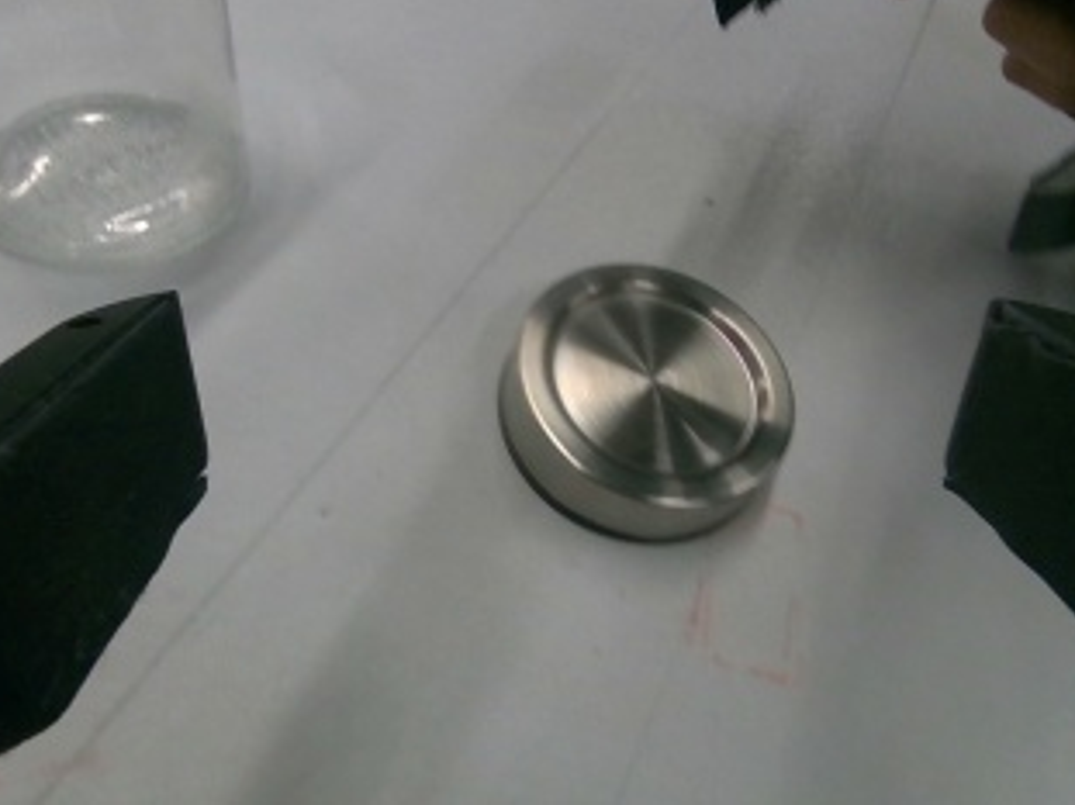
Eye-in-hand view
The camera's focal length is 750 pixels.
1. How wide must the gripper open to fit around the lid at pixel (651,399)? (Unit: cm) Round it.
7 cm
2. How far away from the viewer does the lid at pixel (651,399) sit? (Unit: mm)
182 mm
